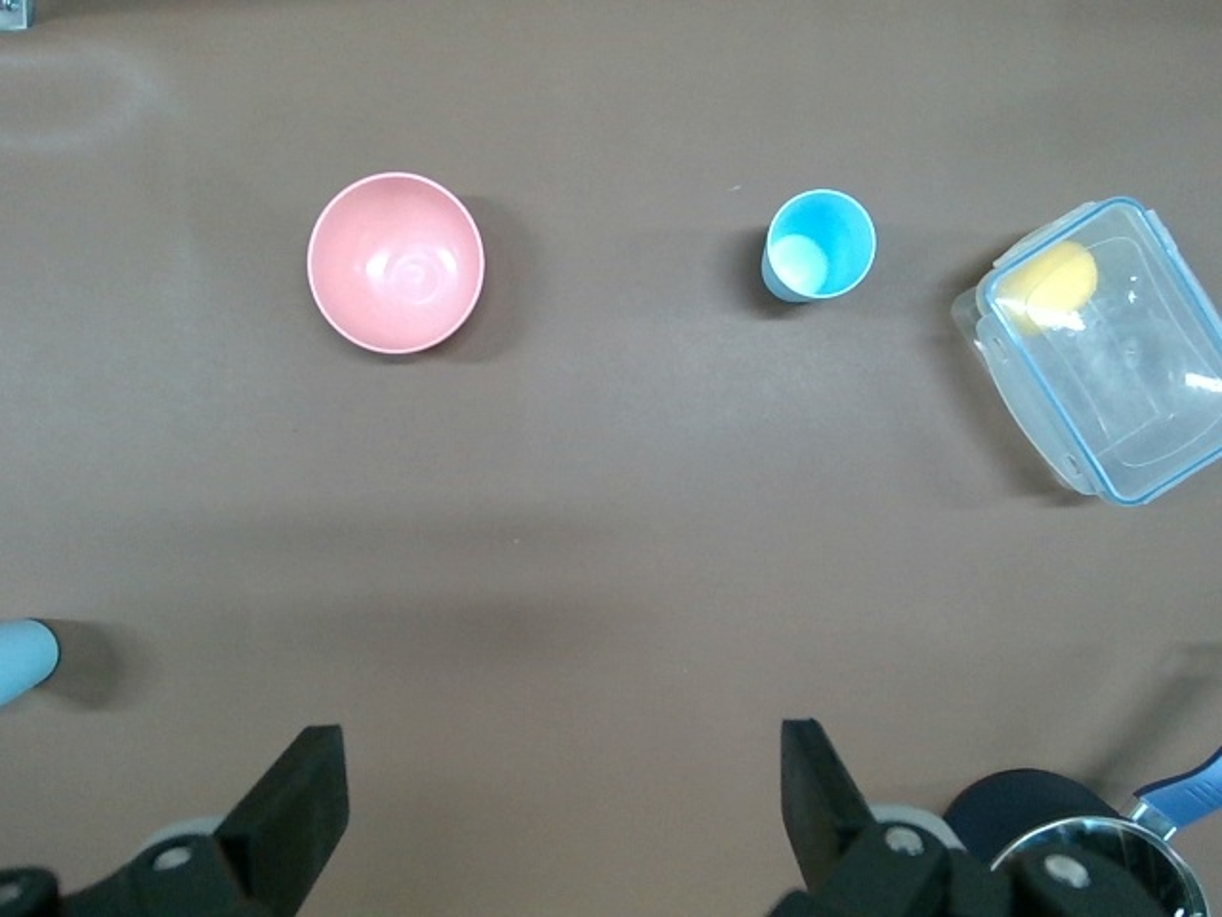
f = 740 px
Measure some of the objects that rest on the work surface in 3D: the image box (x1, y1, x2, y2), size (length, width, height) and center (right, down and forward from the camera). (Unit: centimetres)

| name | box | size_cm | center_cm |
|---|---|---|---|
| blue cup | [762, 189, 876, 304] | [8.1, 7.2, 6.2] | [15.5, -15.5, 56.6] |
| pink bowl | [307, 172, 485, 353] | [13.1, 12.9, 4.1] | [-16.6, -15.1, 58.5] |

